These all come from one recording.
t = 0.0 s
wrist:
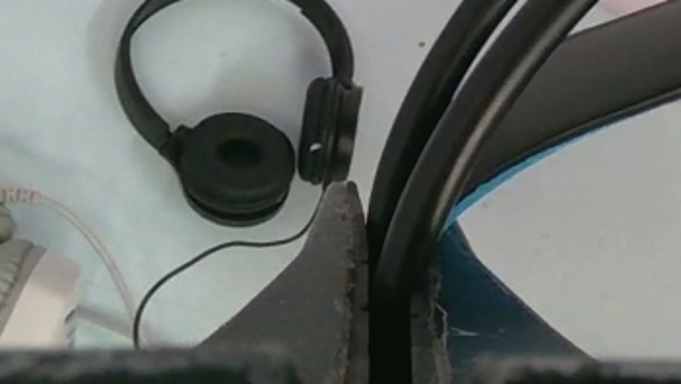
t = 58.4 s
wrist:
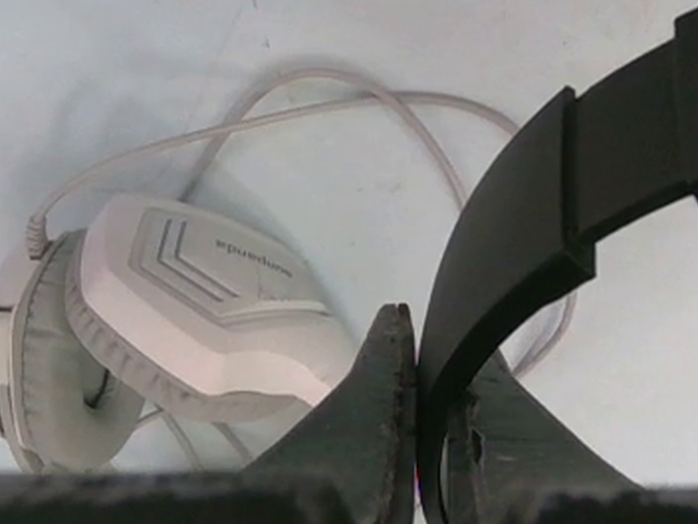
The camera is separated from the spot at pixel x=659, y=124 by 7.6 cm.
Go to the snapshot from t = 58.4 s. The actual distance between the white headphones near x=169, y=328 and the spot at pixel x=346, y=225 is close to 10.3 cm.
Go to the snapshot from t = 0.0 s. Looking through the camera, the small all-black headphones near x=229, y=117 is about 52.1 cm away.
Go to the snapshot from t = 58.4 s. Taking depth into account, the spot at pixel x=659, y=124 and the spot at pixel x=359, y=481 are 4.2 cm apart.
